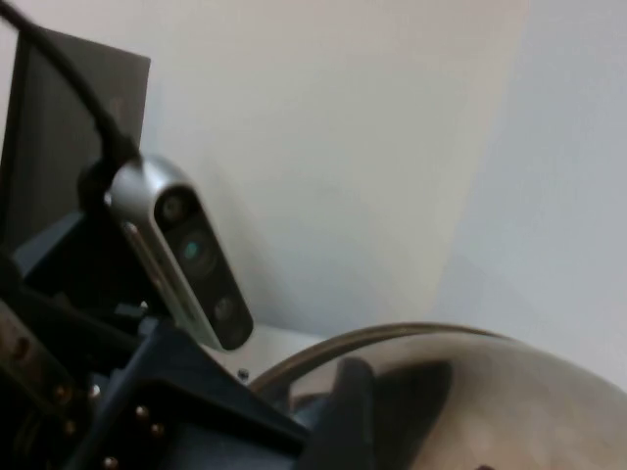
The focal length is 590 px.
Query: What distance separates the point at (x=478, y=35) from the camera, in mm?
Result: 755 millimeters
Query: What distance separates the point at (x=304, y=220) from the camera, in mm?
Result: 814 millimeters
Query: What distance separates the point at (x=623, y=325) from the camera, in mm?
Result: 649 millimeters
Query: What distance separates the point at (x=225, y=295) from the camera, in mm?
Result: 235 millimeters
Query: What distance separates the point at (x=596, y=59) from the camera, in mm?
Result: 687 millimeters
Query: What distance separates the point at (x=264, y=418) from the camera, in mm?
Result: 108 millimeters
